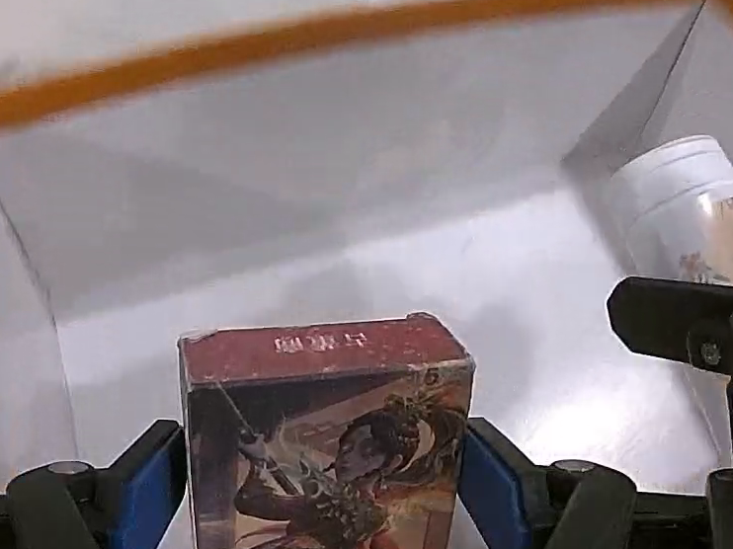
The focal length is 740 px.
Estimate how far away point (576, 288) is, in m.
0.31
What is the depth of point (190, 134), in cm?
24.5
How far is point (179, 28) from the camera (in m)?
0.39
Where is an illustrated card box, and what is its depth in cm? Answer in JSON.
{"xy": [323, 433], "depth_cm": 12.7}
